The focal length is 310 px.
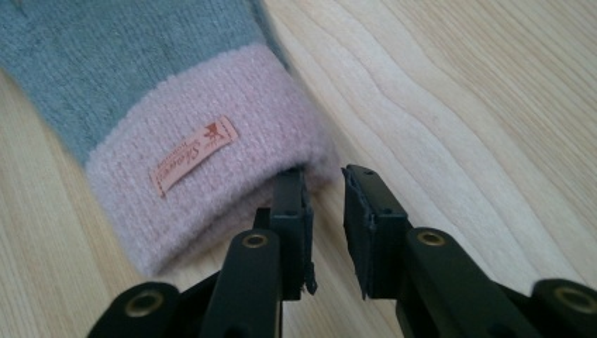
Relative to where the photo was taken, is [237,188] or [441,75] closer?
[237,188]

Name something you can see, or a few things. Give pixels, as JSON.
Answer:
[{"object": "small label", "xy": [193, 155]}]

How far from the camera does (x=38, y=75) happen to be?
0.477ft

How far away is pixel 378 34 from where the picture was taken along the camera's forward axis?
0.470ft

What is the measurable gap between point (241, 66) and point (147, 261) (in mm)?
86

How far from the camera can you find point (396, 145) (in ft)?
0.43

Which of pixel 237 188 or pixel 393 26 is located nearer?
pixel 237 188

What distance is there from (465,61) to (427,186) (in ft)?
0.20

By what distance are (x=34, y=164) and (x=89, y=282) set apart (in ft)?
0.21

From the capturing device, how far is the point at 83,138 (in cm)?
13.9

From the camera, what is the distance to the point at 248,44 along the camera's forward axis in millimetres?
136

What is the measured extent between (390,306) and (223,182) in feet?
0.26

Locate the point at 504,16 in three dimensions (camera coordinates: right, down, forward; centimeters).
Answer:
(9.5, -7.0, 14.0)

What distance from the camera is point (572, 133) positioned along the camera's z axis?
4.93 inches

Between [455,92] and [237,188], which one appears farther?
[455,92]

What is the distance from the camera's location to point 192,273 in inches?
4.92

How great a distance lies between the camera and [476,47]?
138 millimetres

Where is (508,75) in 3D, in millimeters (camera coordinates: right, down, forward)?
(93, -41, 133)
